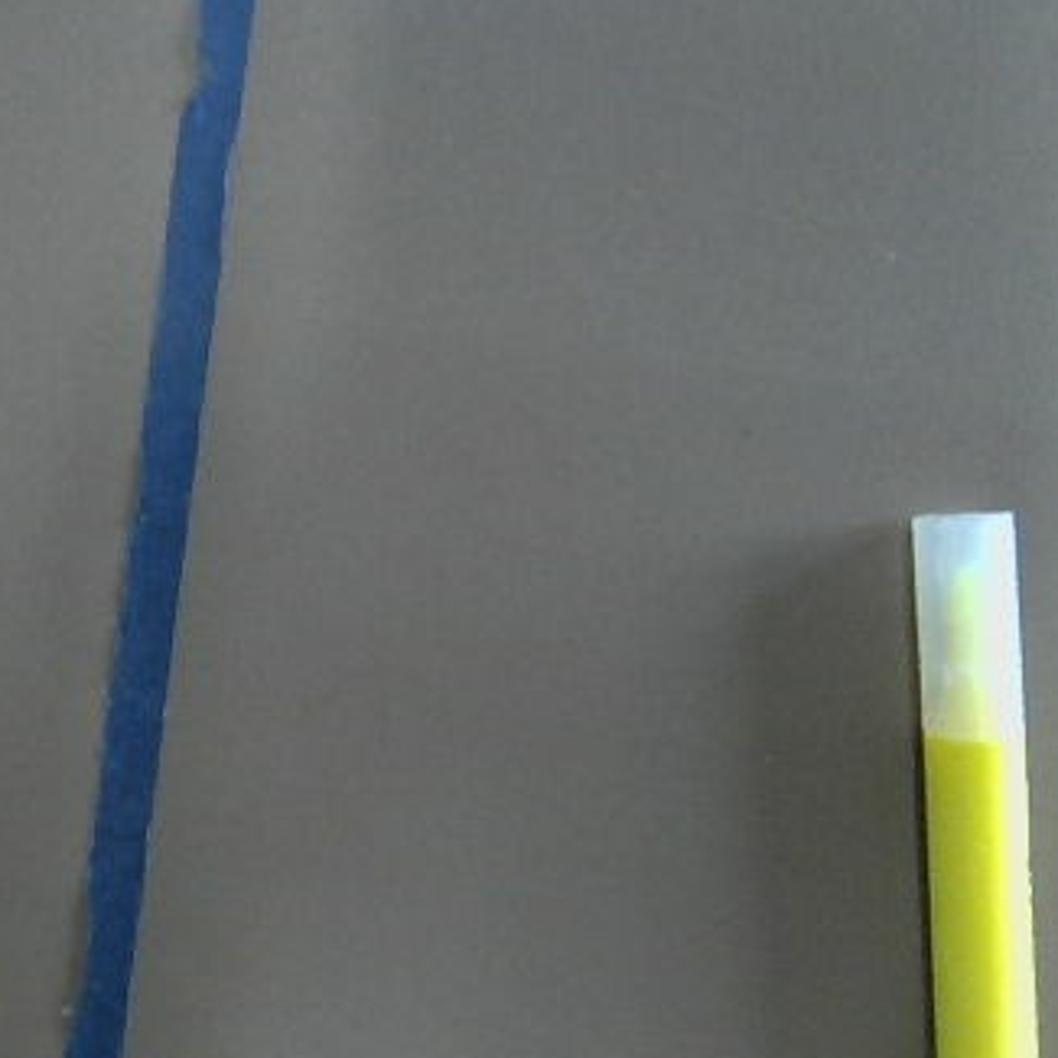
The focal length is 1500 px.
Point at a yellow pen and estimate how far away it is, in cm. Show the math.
Location: (978, 802)
Edge pixels: (932, 916), (1030, 912)
Size in pixels = √((1030 - 932)² + (916 - 912)²) = 98 px
Real size ≈ 1.5 cm
Distance from the camera = focal length × real size / size in pixels = 1500 × 1.5 / 98 = 23.0 cm
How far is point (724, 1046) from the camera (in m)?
0.26
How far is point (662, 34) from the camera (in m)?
0.25
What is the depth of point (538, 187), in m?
0.26
